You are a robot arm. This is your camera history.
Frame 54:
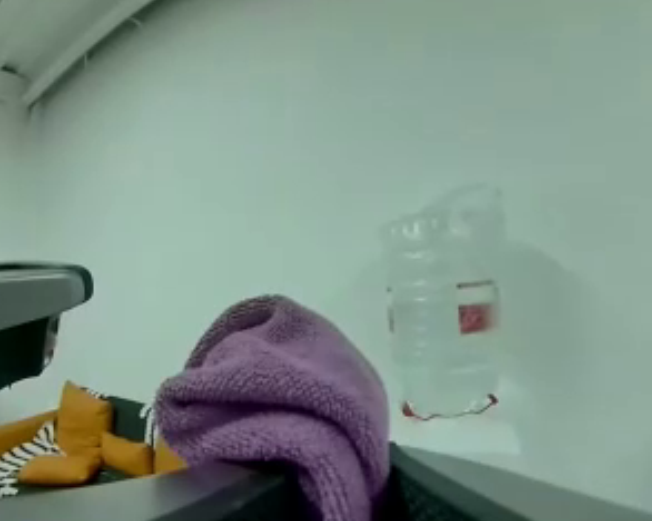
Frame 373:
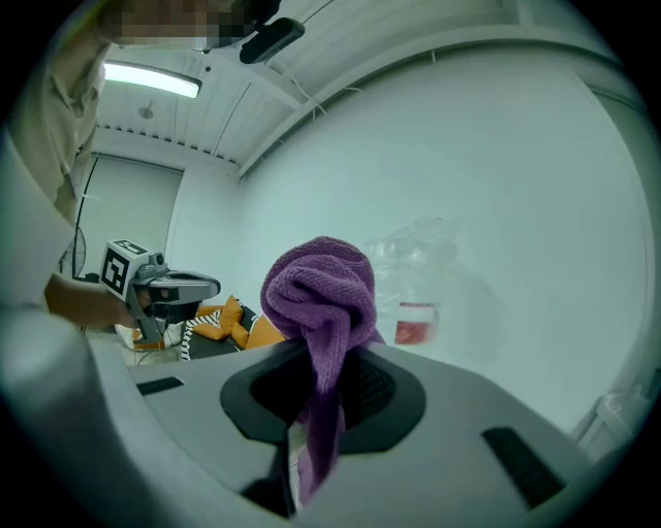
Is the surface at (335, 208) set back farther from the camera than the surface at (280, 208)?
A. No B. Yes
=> A
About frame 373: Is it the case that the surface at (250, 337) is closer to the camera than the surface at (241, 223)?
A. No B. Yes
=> B
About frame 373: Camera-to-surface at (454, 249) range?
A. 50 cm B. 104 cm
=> A
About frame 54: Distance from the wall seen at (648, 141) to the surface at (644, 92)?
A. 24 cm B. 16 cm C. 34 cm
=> B
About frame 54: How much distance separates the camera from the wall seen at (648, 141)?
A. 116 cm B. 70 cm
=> B
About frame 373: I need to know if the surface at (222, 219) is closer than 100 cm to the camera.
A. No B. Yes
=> A
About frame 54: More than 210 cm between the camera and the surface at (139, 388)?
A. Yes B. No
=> B
